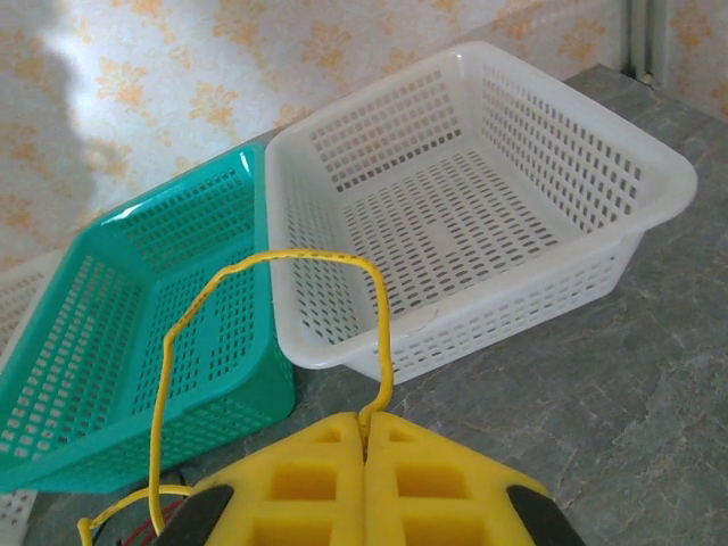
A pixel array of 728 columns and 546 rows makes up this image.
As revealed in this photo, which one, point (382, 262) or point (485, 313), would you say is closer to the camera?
point (485, 313)

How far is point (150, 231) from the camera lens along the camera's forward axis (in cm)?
55.9

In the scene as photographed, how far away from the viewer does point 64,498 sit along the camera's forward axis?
0.401 m

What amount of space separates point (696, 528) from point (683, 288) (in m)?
0.158

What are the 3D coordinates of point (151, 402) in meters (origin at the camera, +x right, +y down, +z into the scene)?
(-0.215, 0.132, 0.438)

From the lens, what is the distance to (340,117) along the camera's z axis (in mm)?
504

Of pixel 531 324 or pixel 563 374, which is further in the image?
pixel 531 324

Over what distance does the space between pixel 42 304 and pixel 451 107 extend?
1.593ft

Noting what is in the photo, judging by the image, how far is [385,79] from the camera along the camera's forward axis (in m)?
0.498

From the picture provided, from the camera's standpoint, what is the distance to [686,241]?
338mm

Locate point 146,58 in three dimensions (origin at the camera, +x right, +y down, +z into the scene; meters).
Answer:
(-0.234, -0.222, 0.463)

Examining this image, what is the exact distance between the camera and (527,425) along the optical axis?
0.954ft

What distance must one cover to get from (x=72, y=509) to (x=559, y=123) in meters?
0.531

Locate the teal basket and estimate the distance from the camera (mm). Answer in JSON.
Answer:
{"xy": [137, 341], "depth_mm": 514}

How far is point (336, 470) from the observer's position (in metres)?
0.070

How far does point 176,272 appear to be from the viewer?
58.5 centimetres

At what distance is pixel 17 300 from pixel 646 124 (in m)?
0.756

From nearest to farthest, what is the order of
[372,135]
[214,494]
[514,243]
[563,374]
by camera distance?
[214,494]
[563,374]
[514,243]
[372,135]
